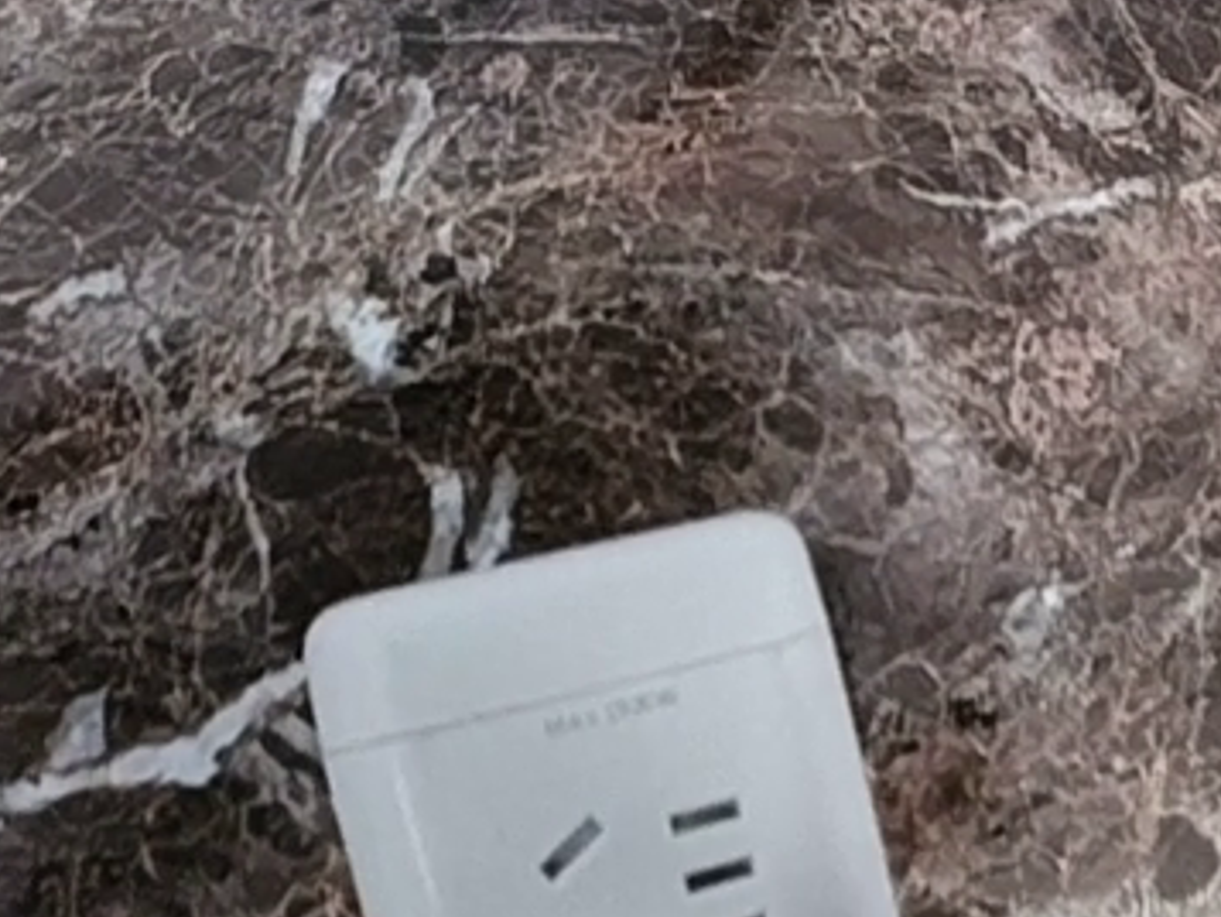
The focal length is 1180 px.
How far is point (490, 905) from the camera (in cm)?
11.3
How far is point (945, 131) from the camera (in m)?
0.205
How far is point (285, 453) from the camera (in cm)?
17.2
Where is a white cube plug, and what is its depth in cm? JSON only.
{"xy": [600, 785], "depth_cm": 11.7}
